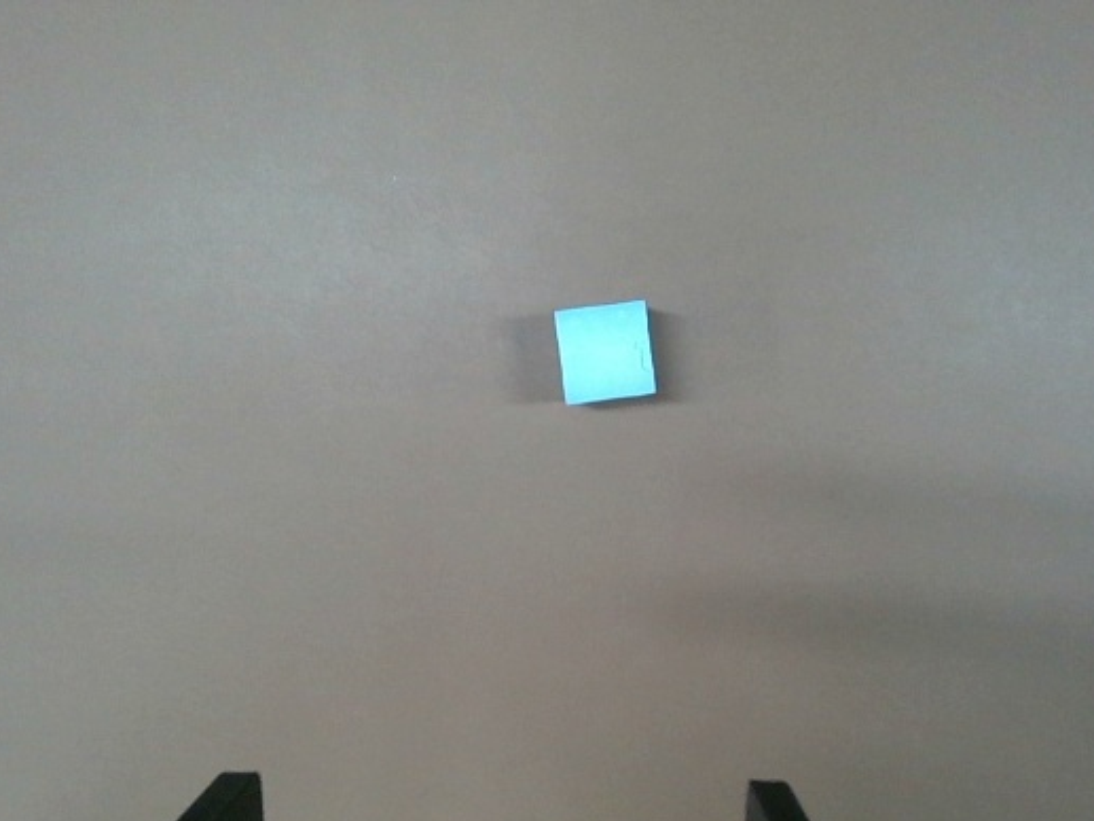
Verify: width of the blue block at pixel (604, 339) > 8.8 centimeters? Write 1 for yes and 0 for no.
0
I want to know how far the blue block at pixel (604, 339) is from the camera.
Maybe 0.525 meters.
